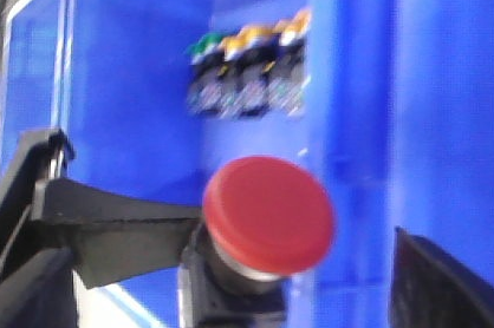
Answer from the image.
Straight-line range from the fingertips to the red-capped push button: 2.9 cm.
